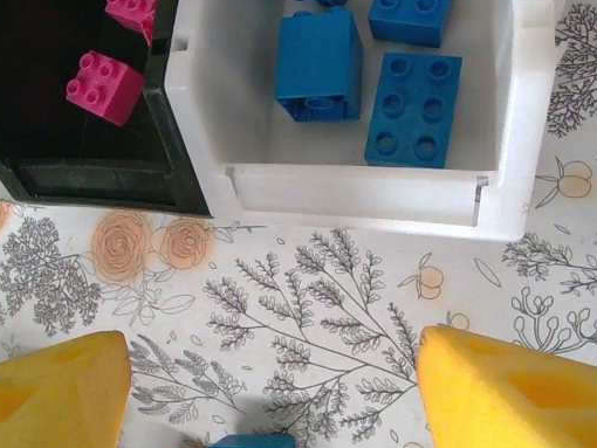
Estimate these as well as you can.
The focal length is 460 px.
From the camera's view, to catch the dark-blue studded plastic brick seen at [419, 84] before it topples sideways into the pink brick seen at [107, 88], put the support on its right or left side?
Left
Which side should I shove the pink brick seen at [107, 88] from, left or right, so it slides out of the frame across the closer side edge?
Right
If the left and right halves of the photo were swapped, would the dark-blue studded plastic brick seen at [419, 84] end up in the right half?
No
